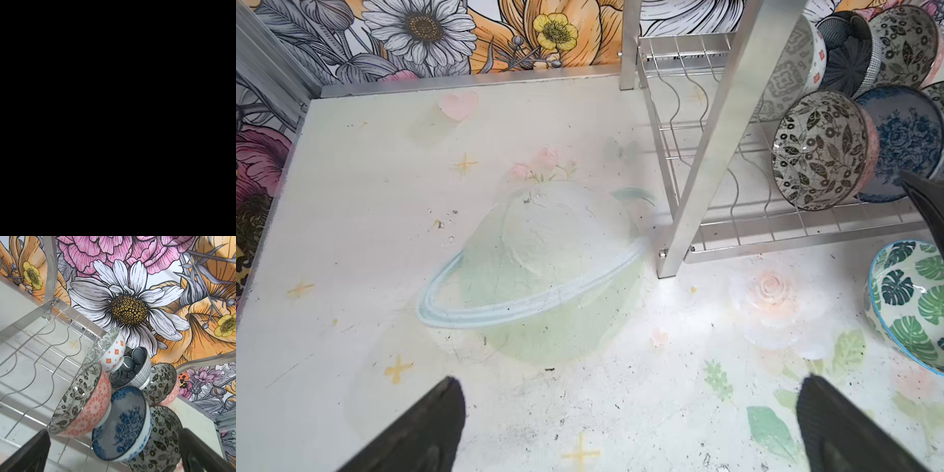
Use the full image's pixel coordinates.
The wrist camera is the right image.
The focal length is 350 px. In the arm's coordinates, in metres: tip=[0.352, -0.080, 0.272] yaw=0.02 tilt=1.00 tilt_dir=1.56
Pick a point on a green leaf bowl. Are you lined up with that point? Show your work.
Green leaf bowl: at (931, 311)
Where the gripper would land if lowered vertically: (617, 415)
Gap right in the image: about 0.332 m
Gap up in the image: about 0.084 m
Image right, in the arm's axes = (cos(yaw), sin(yaw)) = (cos(0.02), sin(0.02)) = (1.000, 0.020)
Image up, in the arm's axes = (-sin(yaw), cos(yaw)) = (-0.020, 1.000)
Move = gap right * image right + gap up * image up = 0.332 * (1.000, 0.020) + 0.084 * (-0.020, 1.000) = (0.330, 0.091) m
Target = tip + move = (0.352, -0.080) + (0.330, 0.091) = (0.682, 0.011) m
Length of the move = sqrt(0.330^2 + 0.091^2) = 0.342 m
Lined up (within 0.02 m)? 0.342 >= 0.02, so no
